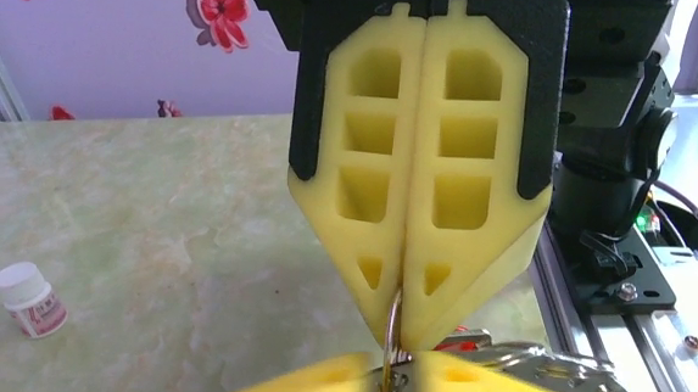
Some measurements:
* **the small white bottle at (30, 299) left/right of gripper:** left
* **camera range to the small white bottle at (30, 299):** 32.9 cm
